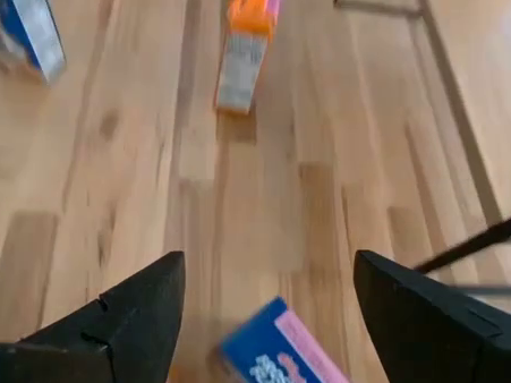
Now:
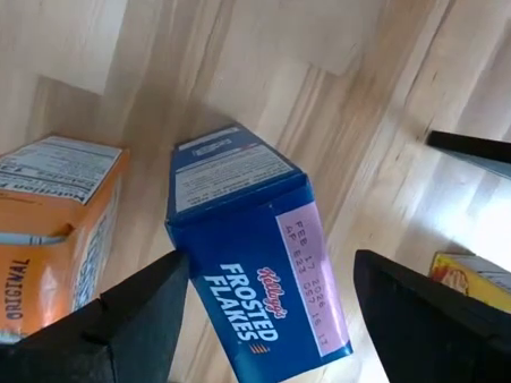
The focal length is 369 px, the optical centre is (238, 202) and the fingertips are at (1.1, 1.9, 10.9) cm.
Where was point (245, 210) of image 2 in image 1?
[258, 325]
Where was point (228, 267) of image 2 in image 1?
[261, 360]
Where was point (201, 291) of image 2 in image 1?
[250, 381]
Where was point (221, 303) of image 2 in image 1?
out of view
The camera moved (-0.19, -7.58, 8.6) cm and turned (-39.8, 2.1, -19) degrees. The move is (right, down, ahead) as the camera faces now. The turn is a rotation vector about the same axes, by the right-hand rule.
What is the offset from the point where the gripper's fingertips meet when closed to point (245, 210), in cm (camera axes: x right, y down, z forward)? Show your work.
In image 1: (258, 325)
Lens distortion: small
Corrected for the turn = (258, 325) rotated by (39.8, -2.1, 19) degrees = (247, 60)
Disparity in y = 60 - 210 = -150 px
Pixels from centre = 60 - 202 = -142 px
Depth = (focal length · move down - pixels from centre · move ahead) / disparity = (369 · (-7.58) - (-142) · 8.6) / (-150) = (-2797.02 - (-1221.2)) / (-150) = -1575.82 / (-150) = 10.5 cm
Right of the camera = (x - centre x) · depth / focal length = (245 - 238) · 10.5 / 369 = 0.2 cm
Down from the camera = (y - centre y) · depth / focal length = (210 - 202) · 10.5 / 369 = 0.2 cm
From the fingertips = (right, down, depth) - fingertips = (0.2, 0.2, 10.5) - (1.1, 1.9, 10.9) = (-0.9, -1.7, -0.4) cm
Would closing now pinch that exact spot? maybe
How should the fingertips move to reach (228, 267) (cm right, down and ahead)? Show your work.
In image 1: (261, 360)
Lens distortion: small
Corrected for the turn = (261, 360) rotated by (39.8, -2.1, 19) degrees = (239, 93)
Disparity in y = 93 - 267 = -174 px
Pixels from centre = 93 - 202 = -109 px
Depth = (focal length · move down - pixels from centre · move ahead) / disparity = (369 · (-7.58) - (-109) · 8.6) / (-174) = (-2797.02 - (-937.4)) / (-174) = -1859.62 / (-174) = 10.7 cm
Right of the camera = (x - centre x) · depth / focal length = (228 - 238) · 10.7 / 369 = -0.3 cm
Down from the camera = (y - centre y) · depth / focal length = (267 - 202) · 10.7 / 369 = 1.9 cm
From the fingertips = (right, down, depth) - fingertips = (-0.3, 1.9, 10.7) - (1.1, 1.9, 10.9) = (-1.4, 0.0, -0.2) cm
Would closing now pinch that exact spot? yes
